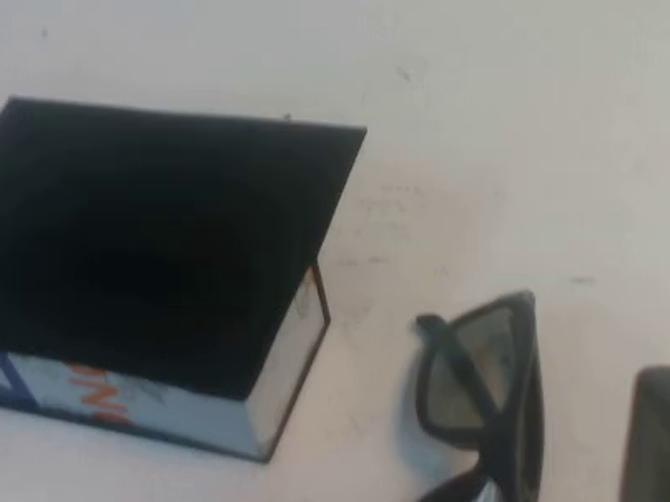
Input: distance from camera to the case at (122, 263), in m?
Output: Somewhere near 0.363 m.
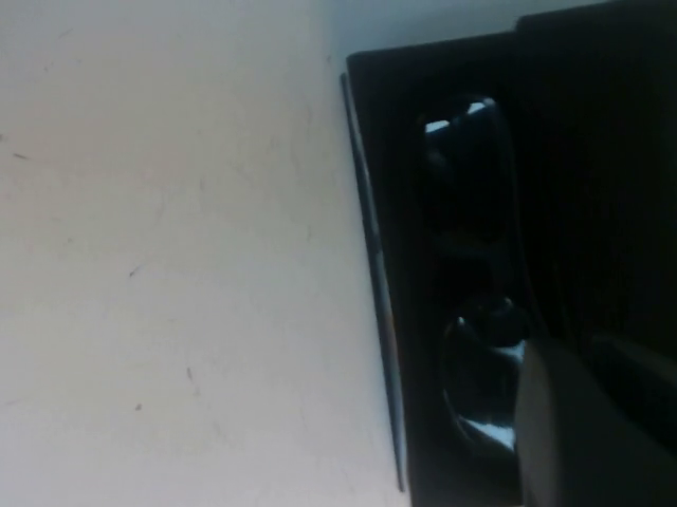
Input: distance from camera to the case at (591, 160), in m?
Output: Somewhere near 0.234 m.
